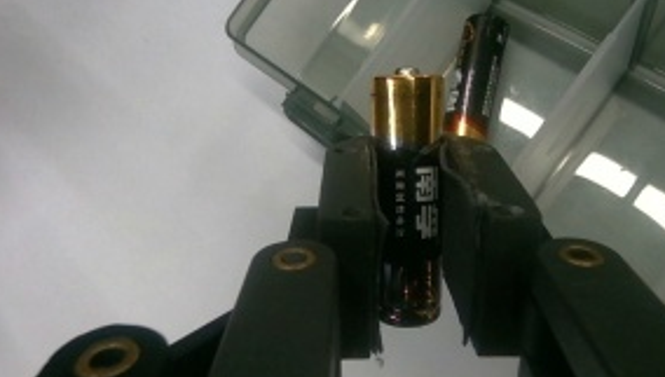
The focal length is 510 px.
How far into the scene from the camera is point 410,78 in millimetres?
82

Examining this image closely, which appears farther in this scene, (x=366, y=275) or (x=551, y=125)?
(x=551, y=125)

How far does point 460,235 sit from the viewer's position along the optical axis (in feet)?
0.266

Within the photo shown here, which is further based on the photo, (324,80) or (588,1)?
(324,80)

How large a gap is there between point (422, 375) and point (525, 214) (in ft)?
0.317

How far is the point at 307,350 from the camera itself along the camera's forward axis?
5.6 centimetres

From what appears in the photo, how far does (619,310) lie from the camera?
0.059m

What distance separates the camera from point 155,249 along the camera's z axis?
20.3cm

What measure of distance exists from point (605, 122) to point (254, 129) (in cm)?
12.2

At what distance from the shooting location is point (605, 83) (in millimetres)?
131

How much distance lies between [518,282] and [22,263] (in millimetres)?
228

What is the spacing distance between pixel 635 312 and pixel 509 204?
0.022 metres

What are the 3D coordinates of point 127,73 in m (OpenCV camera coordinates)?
(-0.090, -0.051, 0.231)

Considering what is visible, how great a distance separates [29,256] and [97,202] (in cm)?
4.2

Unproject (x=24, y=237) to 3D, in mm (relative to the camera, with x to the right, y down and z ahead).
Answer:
(-136, 22, 234)

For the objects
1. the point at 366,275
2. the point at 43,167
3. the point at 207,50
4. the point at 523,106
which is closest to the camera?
the point at 366,275

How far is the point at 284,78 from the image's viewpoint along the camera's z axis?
0.146 m

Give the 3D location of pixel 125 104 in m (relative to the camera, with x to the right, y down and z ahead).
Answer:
(-0.089, -0.037, 0.227)

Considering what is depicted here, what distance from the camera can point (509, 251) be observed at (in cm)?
7.2

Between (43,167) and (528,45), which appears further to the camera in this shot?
(43,167)

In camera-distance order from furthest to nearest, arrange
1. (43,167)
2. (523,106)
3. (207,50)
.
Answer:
(43,167) → (207,50) → (523,106)

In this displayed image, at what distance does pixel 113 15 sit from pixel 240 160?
0.351ft

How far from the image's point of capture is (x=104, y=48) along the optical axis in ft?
0.789
